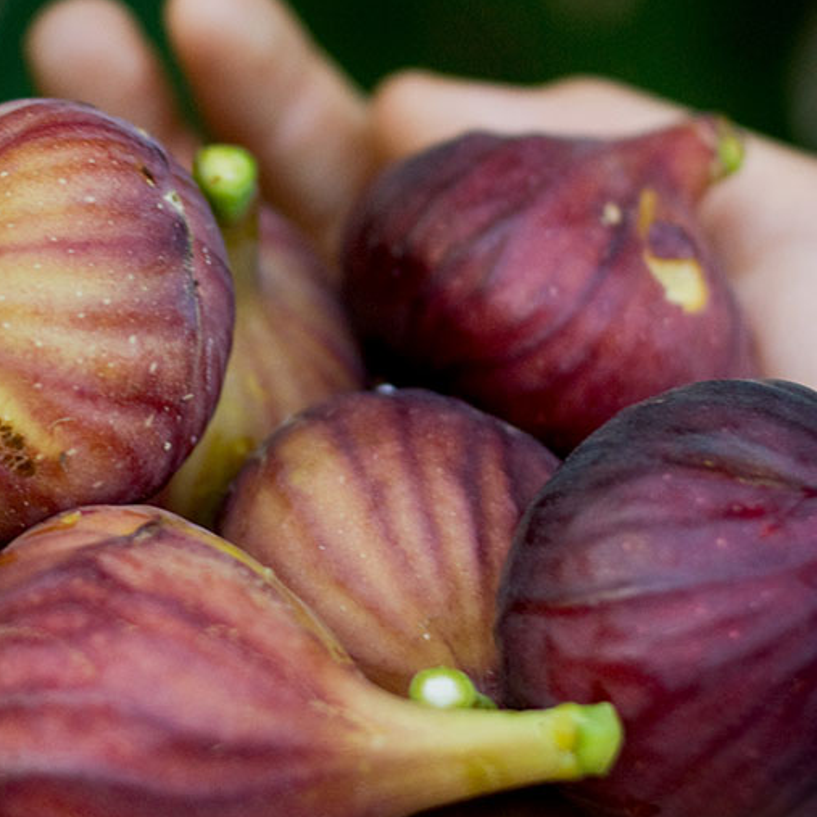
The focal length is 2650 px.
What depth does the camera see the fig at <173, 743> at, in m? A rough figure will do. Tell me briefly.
In this image, the depth of the fig at <173, 743> is roughly 0.25 m.
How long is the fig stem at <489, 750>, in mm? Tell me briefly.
In real life, the fig stem at <489, 750> is about 24 mm long.
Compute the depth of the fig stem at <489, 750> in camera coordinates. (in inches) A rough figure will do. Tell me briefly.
Along the camera's viewing axis, the fig stem at <489, 750> is 10 in out.
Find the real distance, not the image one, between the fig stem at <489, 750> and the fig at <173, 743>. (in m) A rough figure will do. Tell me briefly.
The fig stem at <489, 750> and the fig at <173, 743> sit about 0.03 m from each other.
